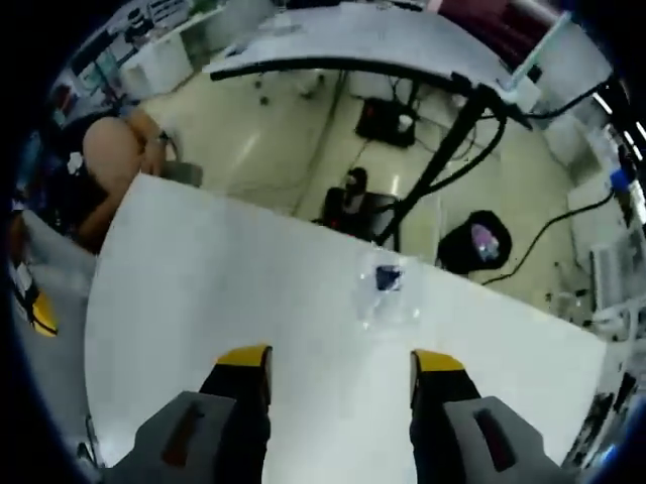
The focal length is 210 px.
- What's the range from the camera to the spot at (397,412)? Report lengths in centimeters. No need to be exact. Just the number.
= 14
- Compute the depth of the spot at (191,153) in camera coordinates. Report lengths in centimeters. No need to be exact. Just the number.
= 108
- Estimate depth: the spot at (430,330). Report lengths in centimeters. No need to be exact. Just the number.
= 17
